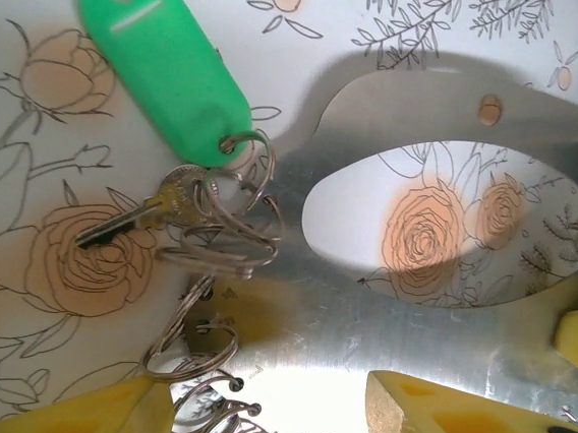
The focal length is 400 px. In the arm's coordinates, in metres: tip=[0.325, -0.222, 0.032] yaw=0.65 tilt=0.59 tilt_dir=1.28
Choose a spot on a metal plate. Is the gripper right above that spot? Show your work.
Metal plate: pixel (314, 330)
Spot straight below the gripper: (238, 365)
Offset right in the image ≈ 0.025 m
Offset up in the image ≈ 0.006 m
Image right, in the arm's axes = (cos(yaw), sin(yaw)) = (cos(0.65), sin(0.65)) = (0.796, 0.605)
Image up, in the arm's axes = (-sin(yaw), cos(yaw)) = (-0.605, 0.796)
Move = offset right × image right + offset up × image up = 0.025 × (0.796, 0.605) + 0.006 × (-0.605, 0.796) = (0.016, 0.020) m
Target = tip + move = (0.325, -0.222) + (0.016, 0.020) = (0.341, -0.202) m
Length of the move = √(0.016² + 0.020²) = 0.026 m
Lined up (within 0.02 m)? 0.026 ≥ 0.02, so no
